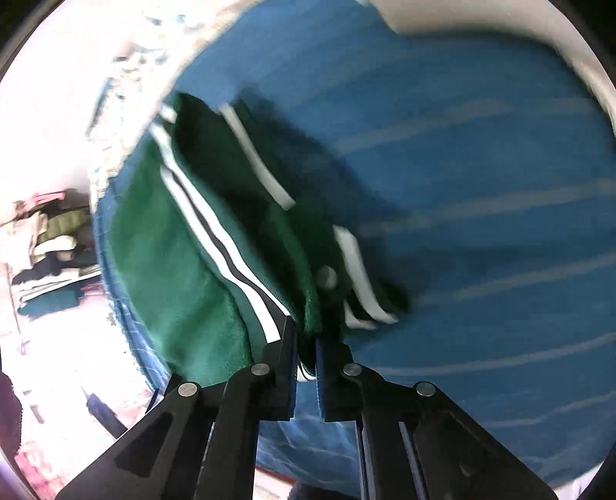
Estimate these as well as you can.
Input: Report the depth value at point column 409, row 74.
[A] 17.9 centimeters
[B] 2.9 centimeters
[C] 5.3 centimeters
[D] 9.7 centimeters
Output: [D] 9.7 centimeters
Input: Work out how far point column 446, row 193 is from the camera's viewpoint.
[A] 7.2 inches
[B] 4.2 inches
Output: [B] 4.2 inches
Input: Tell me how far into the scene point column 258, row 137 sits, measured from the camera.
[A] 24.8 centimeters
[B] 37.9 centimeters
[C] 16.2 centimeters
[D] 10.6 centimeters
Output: [C] 16.2 centimeters
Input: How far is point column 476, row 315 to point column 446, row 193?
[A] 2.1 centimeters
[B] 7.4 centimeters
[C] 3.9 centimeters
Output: [B] 7.4 centimeters
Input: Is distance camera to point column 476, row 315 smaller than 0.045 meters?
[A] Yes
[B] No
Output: [B] No
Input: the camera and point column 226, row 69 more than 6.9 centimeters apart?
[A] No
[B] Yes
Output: [B] Yes
